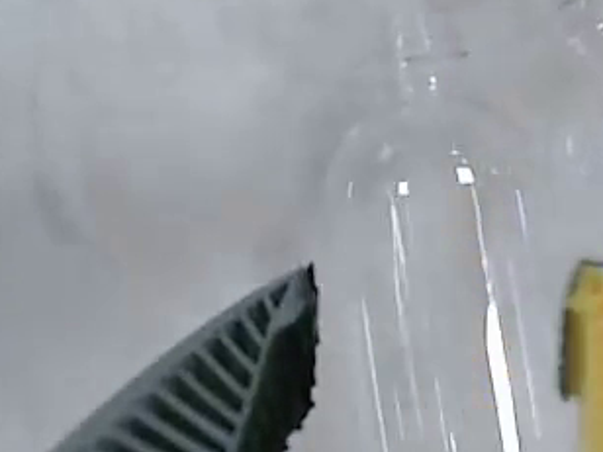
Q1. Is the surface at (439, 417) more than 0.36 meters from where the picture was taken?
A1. no

